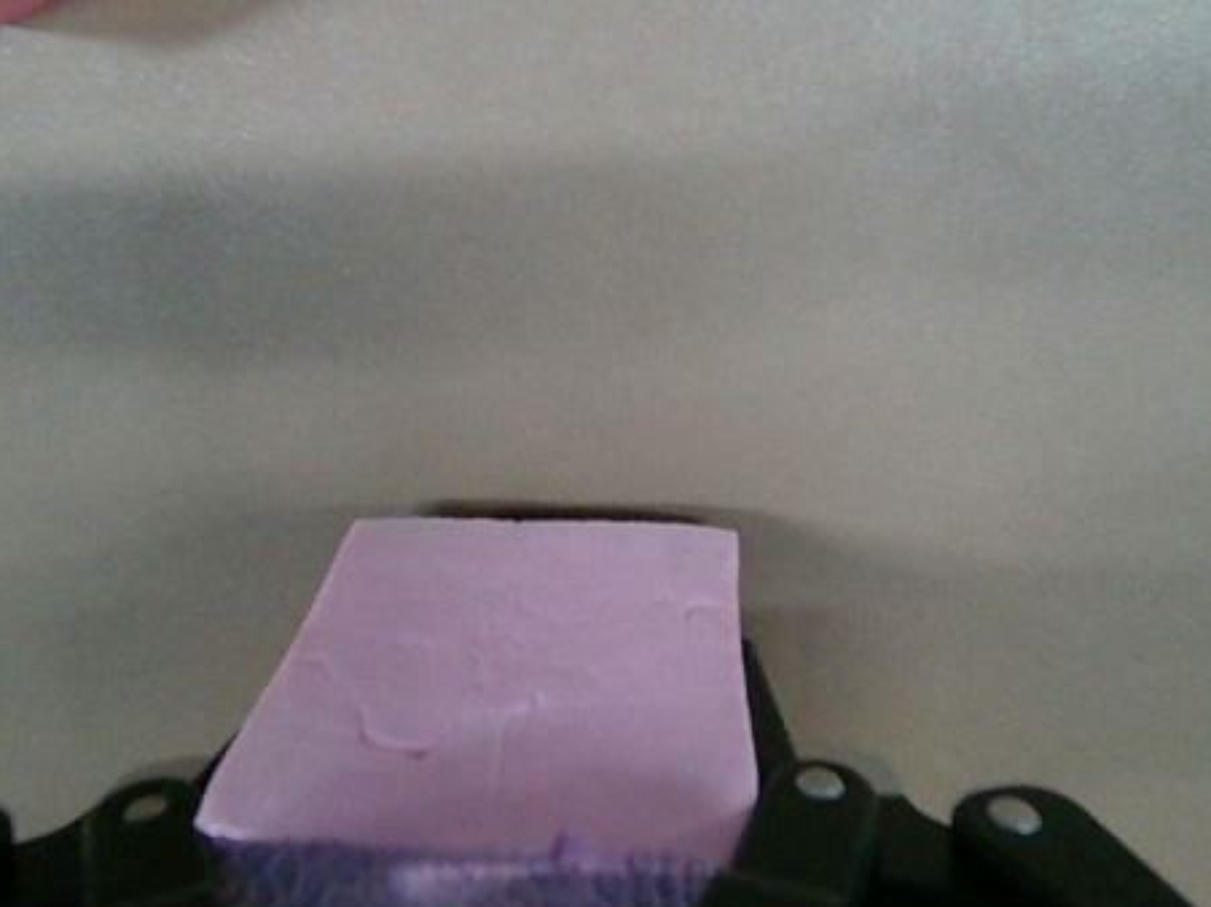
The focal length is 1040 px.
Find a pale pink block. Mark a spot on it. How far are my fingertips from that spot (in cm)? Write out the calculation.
Where the fingertips would meet: at (528, 682), depth: about 16.4 cm
Pale pink block: at (498, 688), depth: about 11.6 cm
Ahead = object depth - fingertip depth = 11.6 - 16.4 = -4.8 cm
Right of the fingertips: about 0.0 cm
Down from the fingertips: about -1.7 cm
Straight-line distance = sqrt(ahead^2 + right^2 + down^2) = sqrt((-4.8)^2 + 0.0^2 + (-1.7)^2) = 5.1 cm
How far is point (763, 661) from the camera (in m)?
0.172
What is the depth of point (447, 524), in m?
0.152
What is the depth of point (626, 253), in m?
0.161
